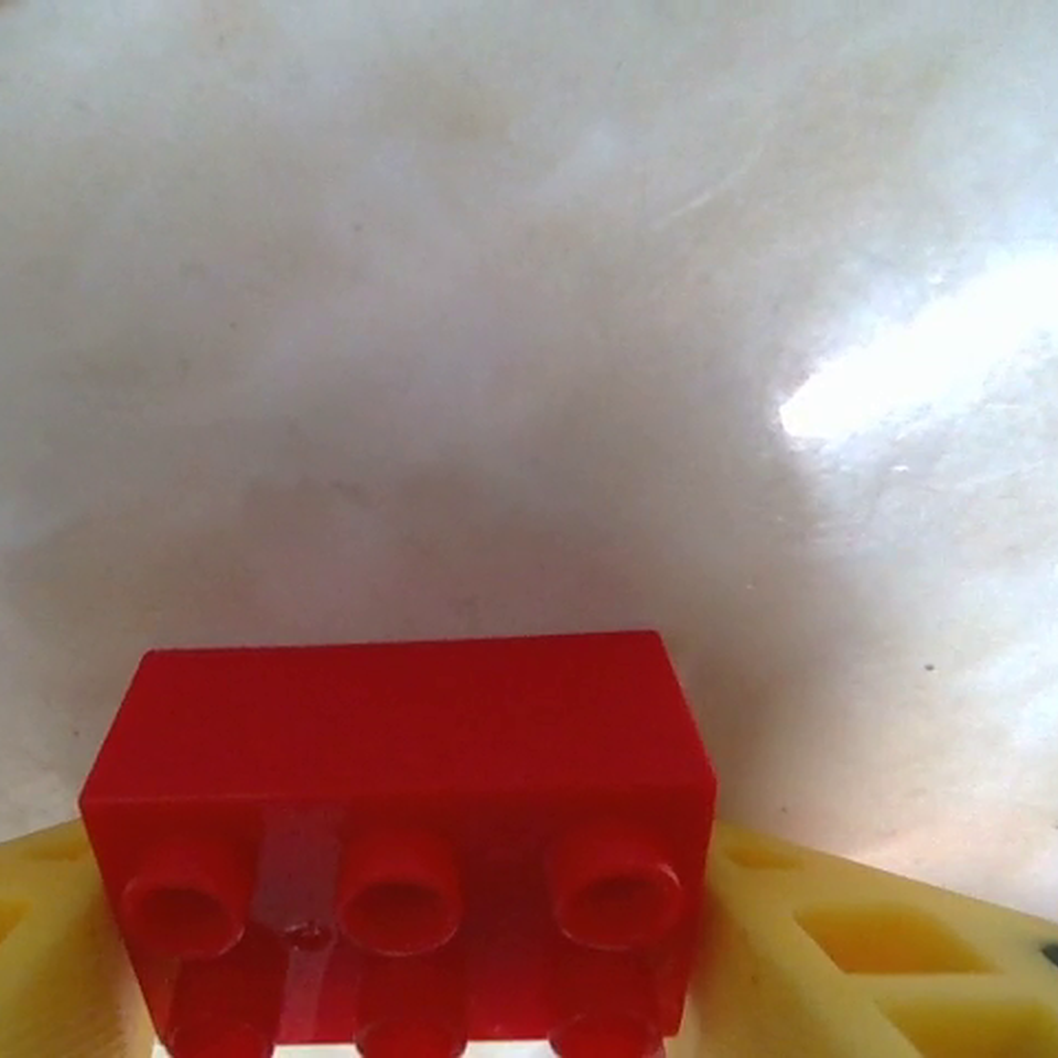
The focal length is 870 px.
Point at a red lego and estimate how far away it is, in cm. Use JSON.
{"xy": [408, 849], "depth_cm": 6.5}
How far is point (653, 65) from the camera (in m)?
0.06
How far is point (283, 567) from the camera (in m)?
0.08
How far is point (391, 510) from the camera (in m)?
0.07
